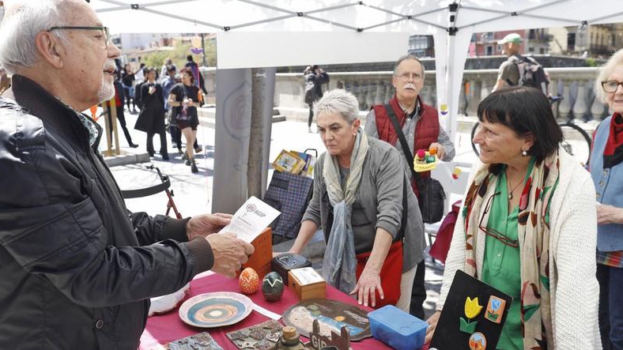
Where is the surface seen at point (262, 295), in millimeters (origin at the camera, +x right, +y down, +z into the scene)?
(-228, 564, 2244)

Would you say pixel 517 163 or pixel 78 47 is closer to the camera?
pixel 78 47

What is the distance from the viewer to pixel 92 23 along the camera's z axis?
1.40 m

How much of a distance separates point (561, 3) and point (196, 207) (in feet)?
16.6

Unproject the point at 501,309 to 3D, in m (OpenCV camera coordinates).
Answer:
(0.57, 0.40, 1.44)

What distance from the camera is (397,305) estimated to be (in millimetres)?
2772

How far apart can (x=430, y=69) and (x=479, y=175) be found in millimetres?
14155

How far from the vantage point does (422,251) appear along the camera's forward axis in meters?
2.88

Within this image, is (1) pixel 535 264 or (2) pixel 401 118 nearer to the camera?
(1) pixel 535 264

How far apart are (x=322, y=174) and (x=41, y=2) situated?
5.64 feet

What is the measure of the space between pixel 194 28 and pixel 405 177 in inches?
106

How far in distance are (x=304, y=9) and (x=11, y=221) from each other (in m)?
4.09

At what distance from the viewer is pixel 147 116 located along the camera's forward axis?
1020 cm

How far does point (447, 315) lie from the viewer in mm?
1603

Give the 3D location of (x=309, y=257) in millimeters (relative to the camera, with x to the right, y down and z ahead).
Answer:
(-20, 824, 4803)

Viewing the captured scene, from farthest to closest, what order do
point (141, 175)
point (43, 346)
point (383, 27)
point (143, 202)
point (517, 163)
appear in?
1. point (141, 175)
2. point (143, 202)
3. point (383, 27)
4. point (517, 163)
5. point (43, 346)

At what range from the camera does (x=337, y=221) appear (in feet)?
8.41

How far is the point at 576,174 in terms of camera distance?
1.69 meters

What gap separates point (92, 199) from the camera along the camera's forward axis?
4.19ft

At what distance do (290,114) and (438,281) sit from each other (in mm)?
11576

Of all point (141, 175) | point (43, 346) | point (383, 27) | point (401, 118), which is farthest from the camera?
point (141, 175)

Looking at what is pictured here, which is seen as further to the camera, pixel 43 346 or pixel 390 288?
pixel 390 288

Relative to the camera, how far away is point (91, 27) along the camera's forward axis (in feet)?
4.58
